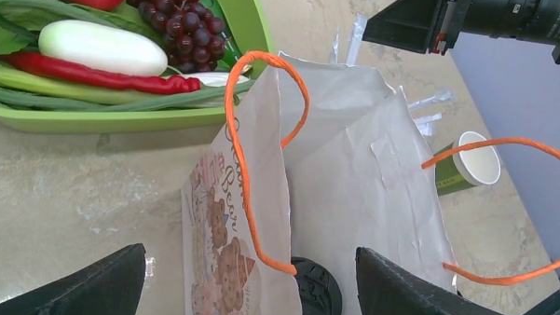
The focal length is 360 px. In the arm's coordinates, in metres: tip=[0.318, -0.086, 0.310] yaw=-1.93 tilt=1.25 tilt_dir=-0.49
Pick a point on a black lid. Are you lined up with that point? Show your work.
Black lid: pixel (317, 285)
Going straight down, the gripper lands at: (157, 307)
Gap right in the image ≈ 0.123 m
Gap up in the image ≈ 0.013 m
Image right, in the arm's axes = (cos(yaw), sin(yaw)) = (cos(-1.93), sin(-1.93)) = (-0.352, -0.936)
Image up, in the arm's axes = (-sin(yaw), cos(yaw)) = (0.936, -0.352)
Move = gap right × image right + gap up × image up = 0.123 × (-0.352, -0.936) + 0.013 × (0.936, -0.352) = (-0.031, -0.120) m
New position = tip + move = (0.318, -0.086) + (-0.031, -0.120) = (0.287, -0.206) m
Distance to move = √((-0.031)² + (-0.120)²) = 0.124 m
Lined up (within 0.02 m)? 0.124 ≥ 0.02, so no
